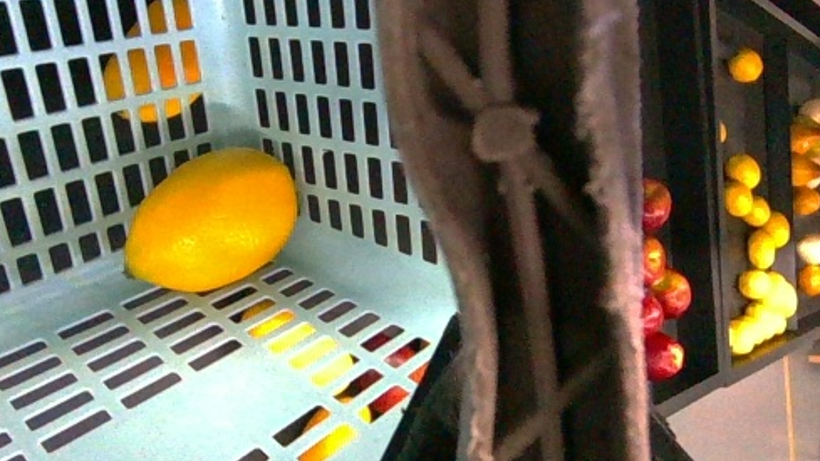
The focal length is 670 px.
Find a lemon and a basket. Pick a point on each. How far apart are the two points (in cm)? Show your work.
Lemon: pixel (217, 222), depth ≈ 30.2 cm
Basket: pixel (104, 424), depth ≈ 25.0 cm
Gap in the image plane ≈ 7.8 cm
Depth gap = 30.2 − 25.0 = 5.2 cm
Total distance = √(gap in the image plane² + depth gap²) = √(7.8² + 5.2²) = 9.4 cm
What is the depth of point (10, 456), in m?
0.236
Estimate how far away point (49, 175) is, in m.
0.293
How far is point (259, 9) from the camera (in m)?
0.315
